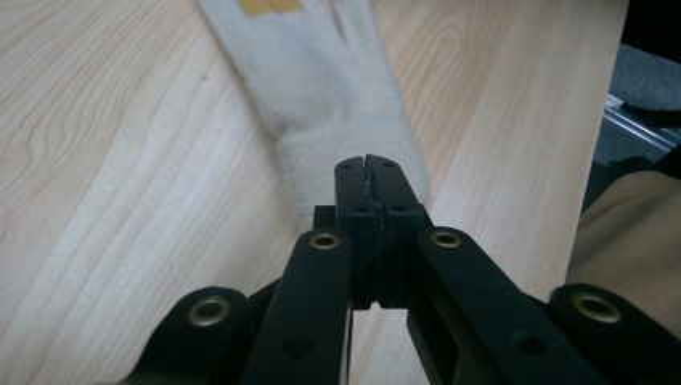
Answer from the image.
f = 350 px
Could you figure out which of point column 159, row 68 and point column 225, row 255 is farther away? point column 159, row 68
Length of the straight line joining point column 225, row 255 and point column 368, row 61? 14.6 centimeters
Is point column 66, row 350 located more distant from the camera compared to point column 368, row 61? no
